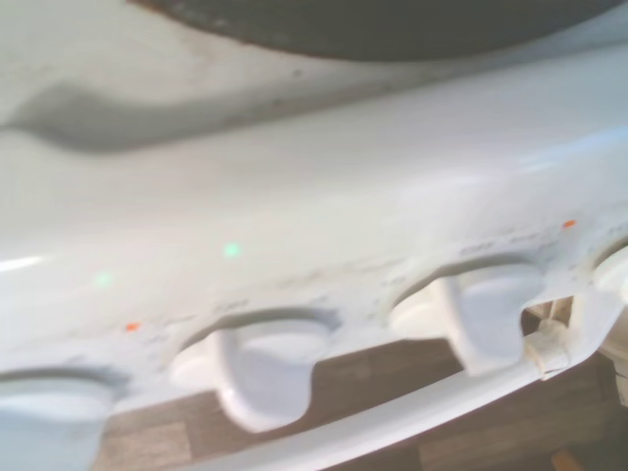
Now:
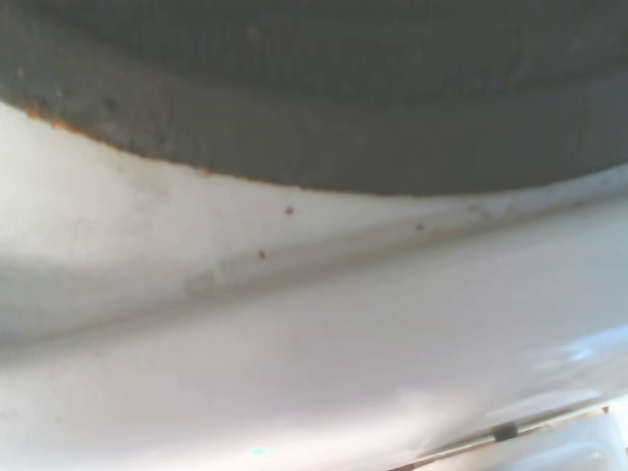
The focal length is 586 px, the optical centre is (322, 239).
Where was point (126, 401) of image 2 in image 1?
[189, 176]
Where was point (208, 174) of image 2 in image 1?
[243, 44]
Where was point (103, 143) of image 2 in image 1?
[174, 21]
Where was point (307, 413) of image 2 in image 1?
[305, 194]
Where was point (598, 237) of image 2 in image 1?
[504, 88]
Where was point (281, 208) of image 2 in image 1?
[291, 71]
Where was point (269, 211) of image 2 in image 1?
[283, 72]
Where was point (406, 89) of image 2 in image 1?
out of view
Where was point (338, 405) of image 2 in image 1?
[325, 191]
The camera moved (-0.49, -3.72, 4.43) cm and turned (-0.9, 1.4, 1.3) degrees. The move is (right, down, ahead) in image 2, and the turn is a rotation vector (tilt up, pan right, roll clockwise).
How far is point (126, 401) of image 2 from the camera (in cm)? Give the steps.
In image 1: (189, 176)
Lens distortion: small
Without the rotation = (189, 176) rotated by (0.9, -1.4, -1.3) degrees = (172, 169)
Parallax in y = 169 - 401 = -232 px
Pixels from centre = 169 - 239 = -70 px
Depth = (focal length * move down - pixels from centre * move ahead) / parallax = (586 * (-3.72) - (-70) * 4.43) / (-232) = (-2179.92 - (-310.1)) / (-232) = -1869.82 / (-232) = 8.1 cm
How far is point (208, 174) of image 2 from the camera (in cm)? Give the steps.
In image 1: (243, 44)
Lens distortion: small
Without the rotation = (243, 44) rotated by (0.9, -1.4, -1.3) degrees = (223, 35)
Parallax in y = 35 - 174 = -139 px
Pixels from centre = 35 - 239 = -204 px
Depth = (focal length * move down - pixels from centre * move ahead) / parallax = (586 * (-3.72) - (-204) * 4.43) / (-139) = (-2179.92 - (-903.72)) / (-139) = -1276.2 / (-139) = 9.2 cm
